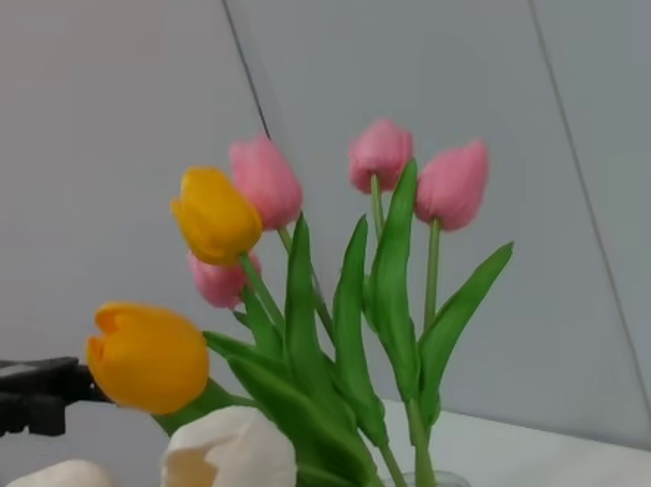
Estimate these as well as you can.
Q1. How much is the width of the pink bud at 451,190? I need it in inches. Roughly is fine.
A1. 1 in

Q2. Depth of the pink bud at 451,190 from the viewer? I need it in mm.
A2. 412 mm

